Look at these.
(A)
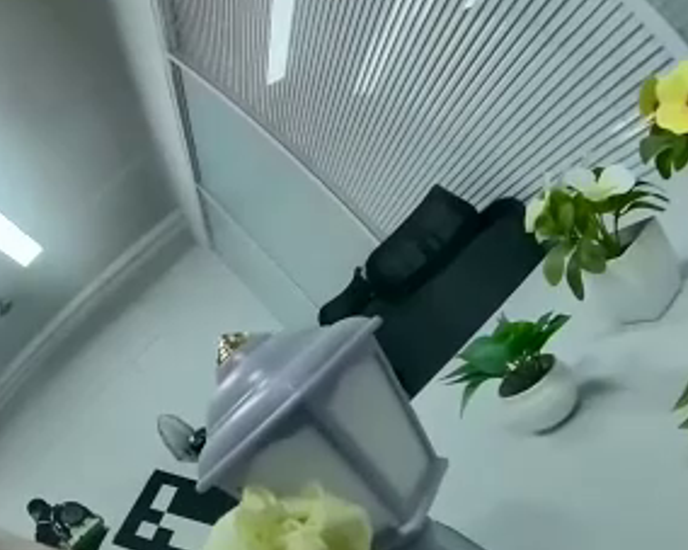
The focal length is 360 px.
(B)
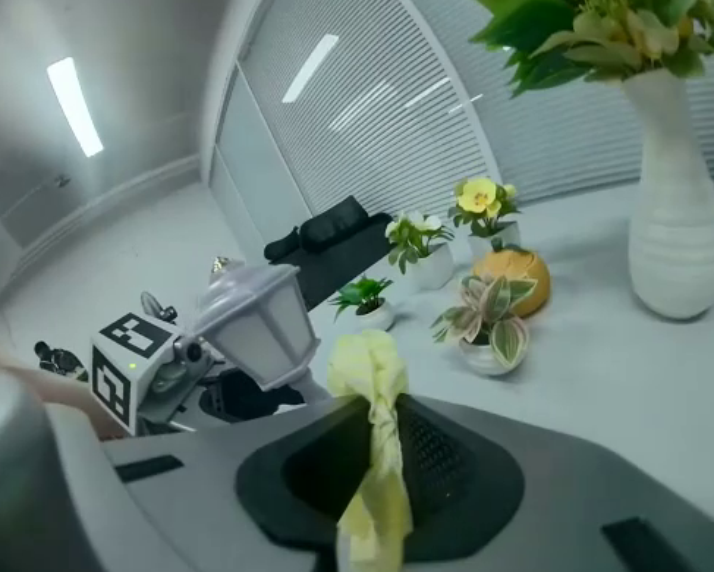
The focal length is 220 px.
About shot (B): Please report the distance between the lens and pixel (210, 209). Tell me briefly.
Estimated at 2.93 m.
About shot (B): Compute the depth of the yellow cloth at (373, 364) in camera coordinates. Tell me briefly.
The depth is 0.10 m.
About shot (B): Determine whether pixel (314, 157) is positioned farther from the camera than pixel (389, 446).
Yep.
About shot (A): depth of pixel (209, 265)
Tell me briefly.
It's roughly 3.61 m from the lens.
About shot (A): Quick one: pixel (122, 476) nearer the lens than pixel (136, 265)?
Yep.
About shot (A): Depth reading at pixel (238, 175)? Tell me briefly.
2.10 m.
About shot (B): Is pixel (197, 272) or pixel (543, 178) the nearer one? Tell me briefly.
Pixel (543, 178), I think.
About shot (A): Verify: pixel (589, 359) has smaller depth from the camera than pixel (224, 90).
Yep.
